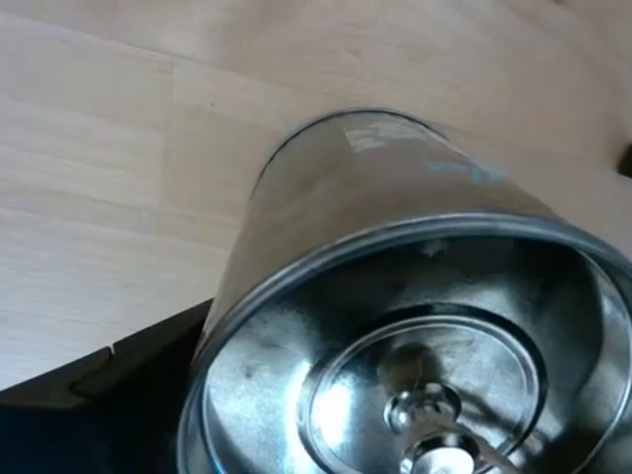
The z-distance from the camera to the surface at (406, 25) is 12 cm.
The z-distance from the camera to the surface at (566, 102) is 13 cm.
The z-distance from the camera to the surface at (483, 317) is 8 cm.
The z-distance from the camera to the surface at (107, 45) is 12 cm.
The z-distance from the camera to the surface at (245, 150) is 13 cm.
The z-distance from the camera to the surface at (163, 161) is 13 cm.
